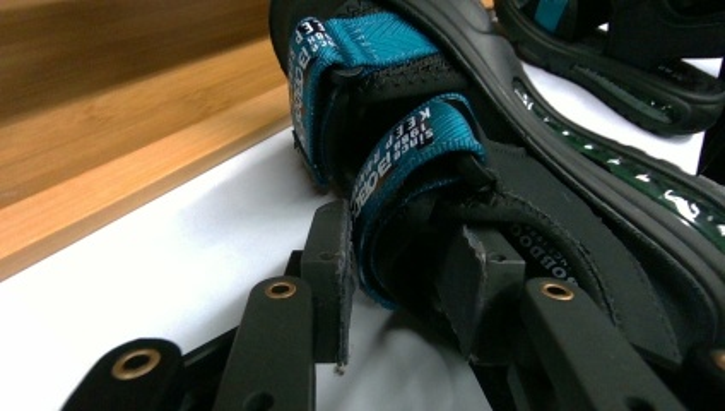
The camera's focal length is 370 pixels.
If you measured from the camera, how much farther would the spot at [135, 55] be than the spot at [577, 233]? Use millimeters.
116mm more distance.
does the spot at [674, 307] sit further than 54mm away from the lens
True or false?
True
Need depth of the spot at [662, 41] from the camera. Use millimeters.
It's 249mm away.
